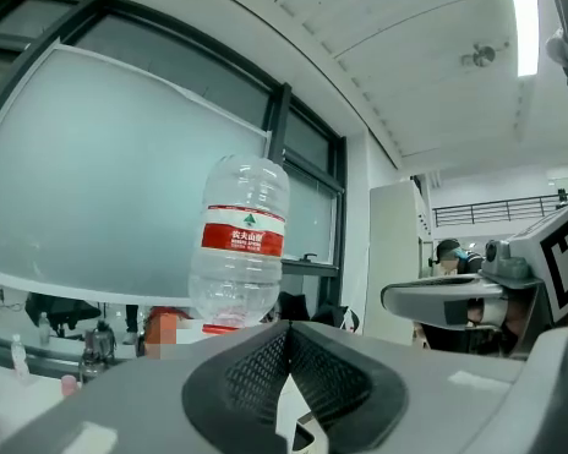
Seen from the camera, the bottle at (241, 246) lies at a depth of 382 millimeters.
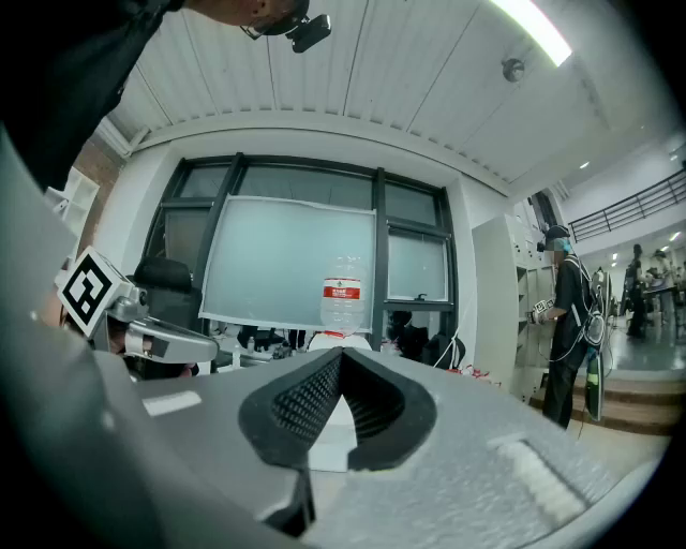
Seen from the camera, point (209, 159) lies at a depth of 1417 millimeters.
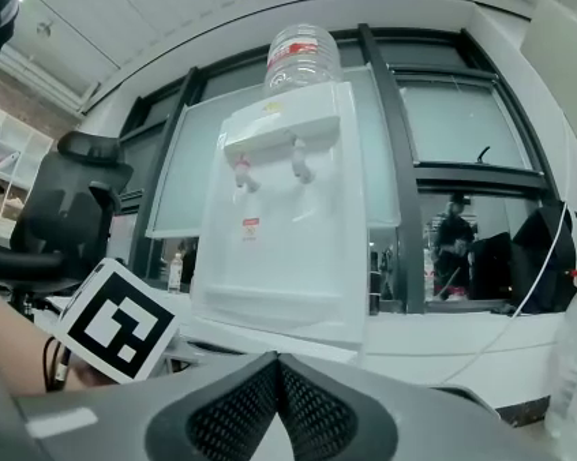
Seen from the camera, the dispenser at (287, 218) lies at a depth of 343 millimeters.
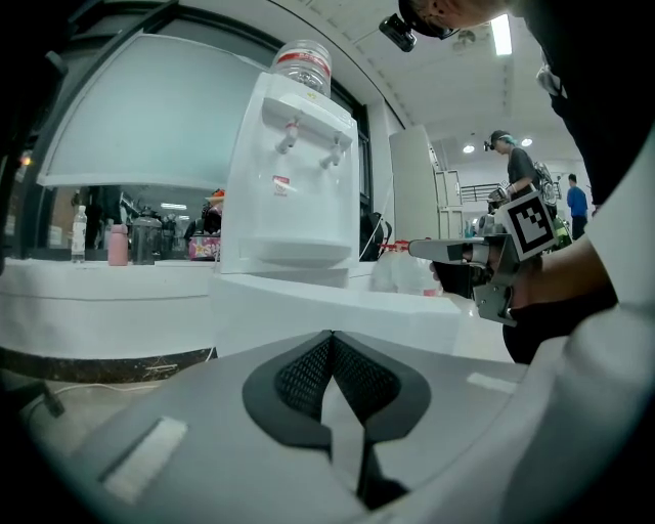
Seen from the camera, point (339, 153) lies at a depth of 306 millimeters.
